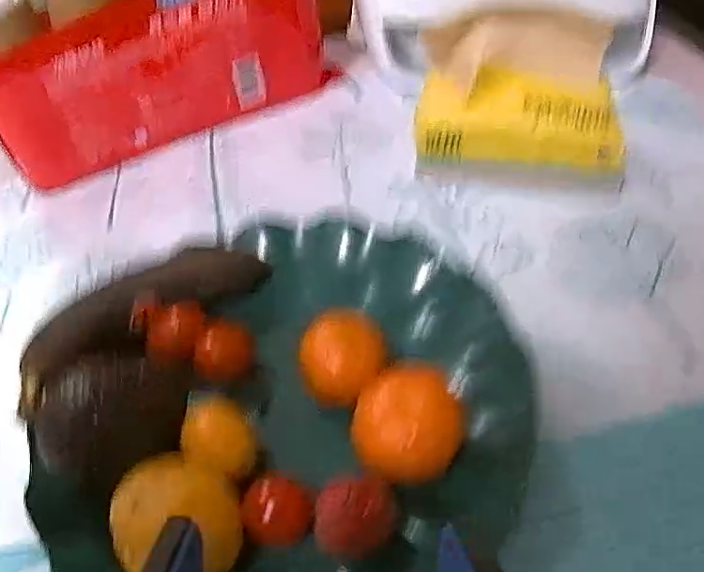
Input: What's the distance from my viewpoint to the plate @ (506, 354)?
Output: Roughly 24.6 centimeters from the viewpoint.
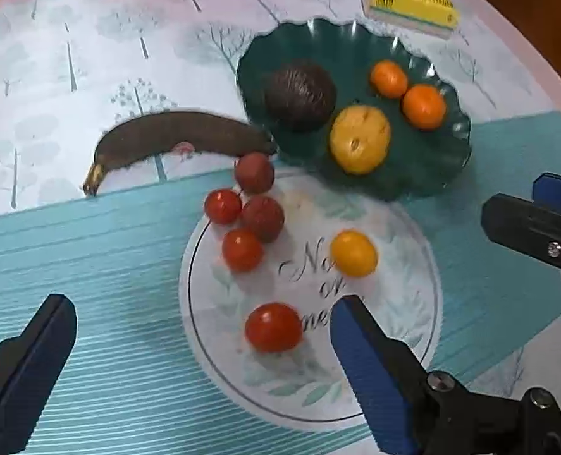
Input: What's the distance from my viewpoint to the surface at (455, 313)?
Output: Roughly 29.0 centimeters from the viewpoint.
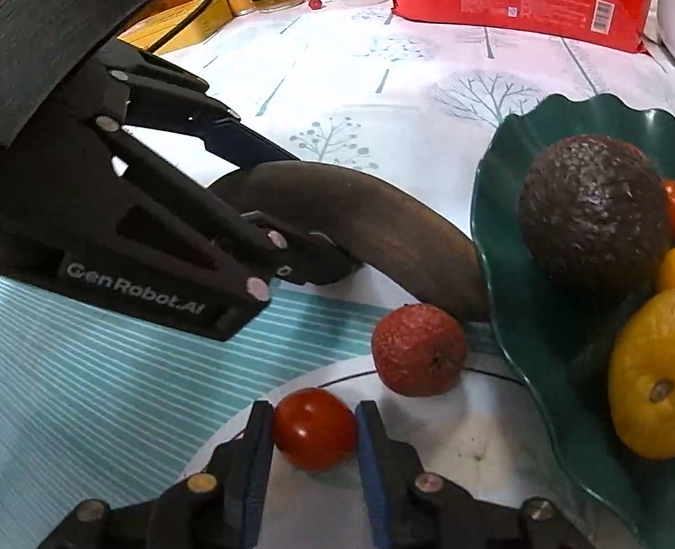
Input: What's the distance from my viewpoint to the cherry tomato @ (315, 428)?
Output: Roughly 10.6 centimeters from the viewpoint.
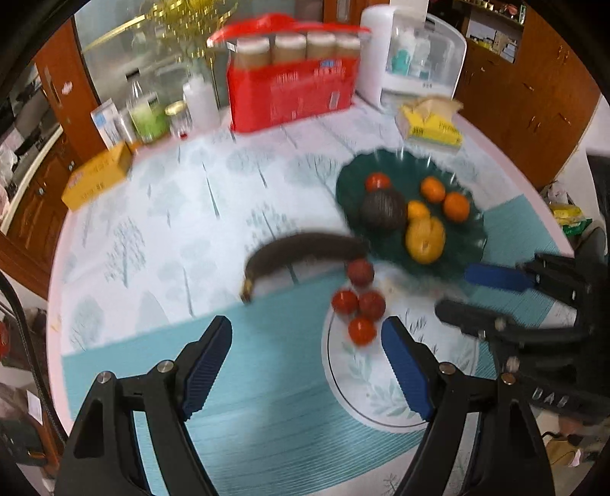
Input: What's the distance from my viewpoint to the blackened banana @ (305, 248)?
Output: Roughly 25.4 centimeters from the viewpoint.
